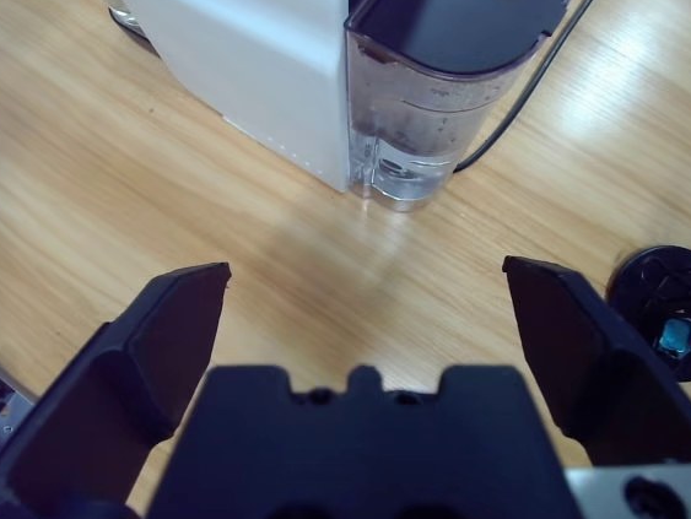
When the point at (x=436, y=179) and the point at (x=525, y=161) are compared by camera distance, the farther is the point at (x=525, y=161).
In this image, the depth of the point at (x=266, y=357) is roughly 0.29 metres.
The distance between the lens and the point at (x=616, y=99) is 0.33 metres.
Looking through the camera, the point at (x=238, y=340) is about 0.29 metres away.
Relative to the camera, the point at (x=212, y=120) sits at a depth of 0.33 metres.
The picture puts the point at (x=684, y=163) at a depth of 0.31 metres.
